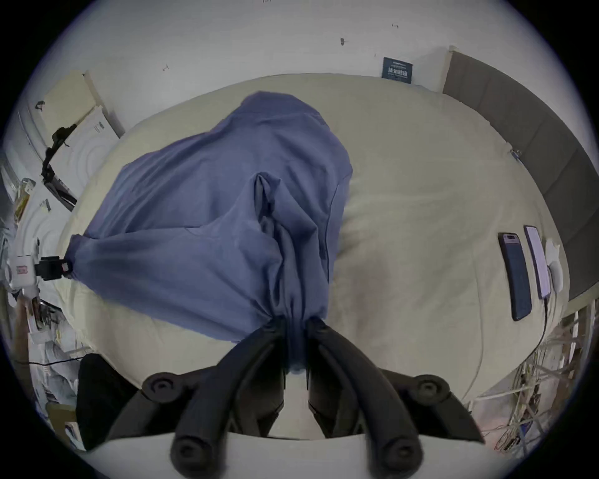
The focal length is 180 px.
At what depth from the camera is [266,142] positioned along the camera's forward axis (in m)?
0.260

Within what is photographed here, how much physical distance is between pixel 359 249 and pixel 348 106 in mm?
367

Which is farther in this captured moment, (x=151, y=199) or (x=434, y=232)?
(x=151, y=199)

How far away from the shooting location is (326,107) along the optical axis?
1.105 feet

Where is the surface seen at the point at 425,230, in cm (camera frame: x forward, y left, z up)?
(18.3, -15.5, 1.2)

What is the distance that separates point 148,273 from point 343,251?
10.41 inches

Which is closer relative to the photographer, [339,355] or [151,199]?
[339,355]

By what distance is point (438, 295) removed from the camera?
0.149 m

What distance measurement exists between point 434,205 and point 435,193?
0.084ft

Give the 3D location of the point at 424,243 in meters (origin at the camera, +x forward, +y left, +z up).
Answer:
(0.177, -0.148, -0.004)

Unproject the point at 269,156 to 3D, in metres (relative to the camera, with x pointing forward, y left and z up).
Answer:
(0.250, 0.046, 0.129)

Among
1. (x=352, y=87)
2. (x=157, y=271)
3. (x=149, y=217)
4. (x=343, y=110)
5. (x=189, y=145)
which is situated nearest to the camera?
(x=157, y=271)

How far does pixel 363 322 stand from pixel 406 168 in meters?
0.231

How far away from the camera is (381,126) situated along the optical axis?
11.29 inches

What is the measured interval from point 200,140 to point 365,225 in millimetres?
353

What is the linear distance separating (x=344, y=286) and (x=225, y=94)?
0.817 m

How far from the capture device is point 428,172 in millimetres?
223

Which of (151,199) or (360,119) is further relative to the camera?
(360,119)

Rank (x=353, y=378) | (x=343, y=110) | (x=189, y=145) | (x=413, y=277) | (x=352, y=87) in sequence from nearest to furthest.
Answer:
(x=353, y=378) → (x=413, y=277) → (x=189, y=145) → (x=343, y=110) → (x=352, y=87)

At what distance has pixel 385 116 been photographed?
31.0 centimetres

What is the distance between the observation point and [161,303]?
174mm

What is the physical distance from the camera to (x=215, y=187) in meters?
0.239

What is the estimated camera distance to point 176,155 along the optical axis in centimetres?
28.8
